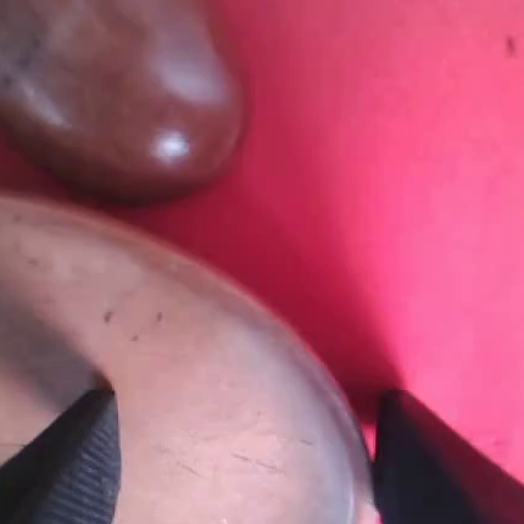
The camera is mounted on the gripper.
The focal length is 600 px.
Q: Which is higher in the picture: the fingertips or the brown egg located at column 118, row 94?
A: The brown egg located at column 118, row 94
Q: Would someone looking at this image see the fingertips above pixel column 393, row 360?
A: No
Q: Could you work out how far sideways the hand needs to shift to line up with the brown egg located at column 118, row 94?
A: Left: 19 millimetres
